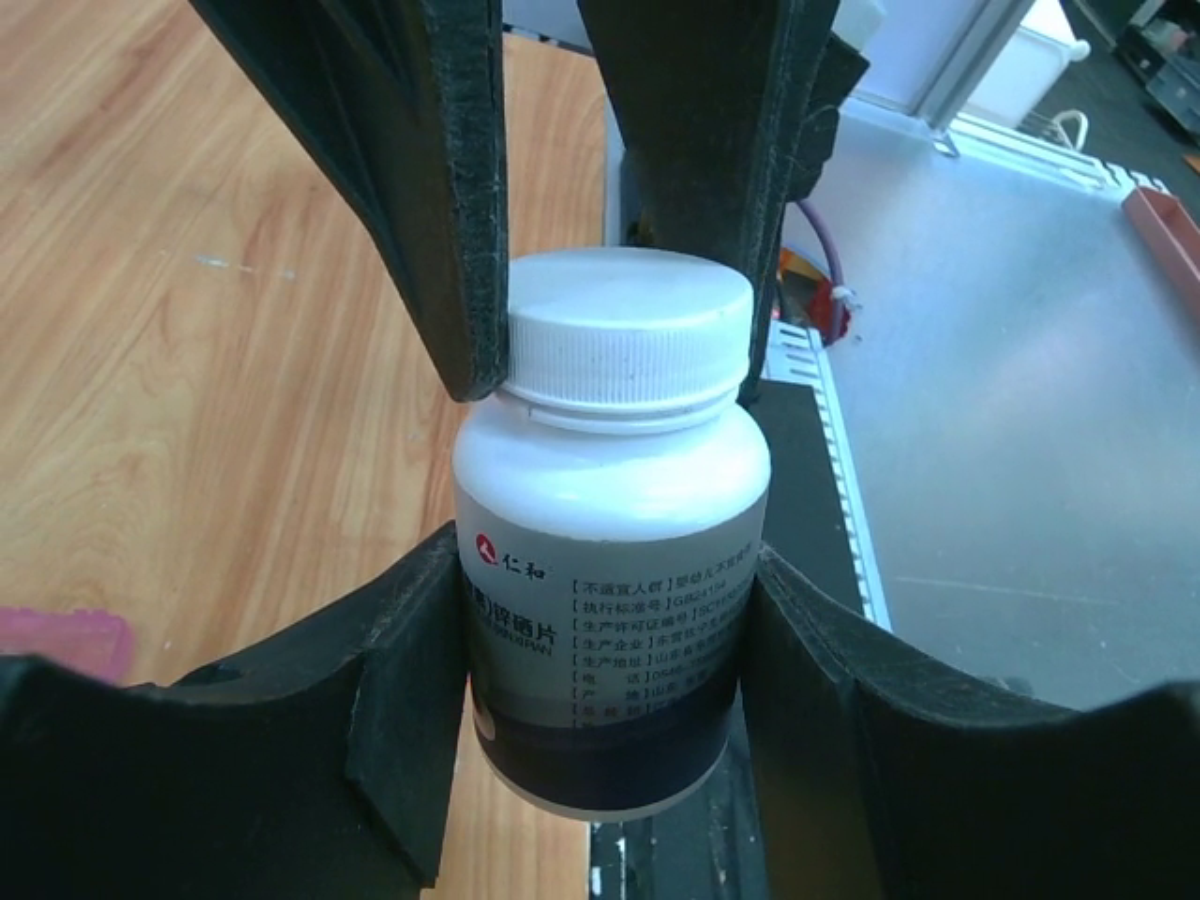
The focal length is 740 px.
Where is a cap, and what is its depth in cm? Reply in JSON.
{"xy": [619, 329], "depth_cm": 8.9}
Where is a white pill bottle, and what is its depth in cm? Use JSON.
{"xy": [614, 464], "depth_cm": 9.5}
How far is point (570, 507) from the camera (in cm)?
9.5
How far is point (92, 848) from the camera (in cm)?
4.3
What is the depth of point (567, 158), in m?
0.446
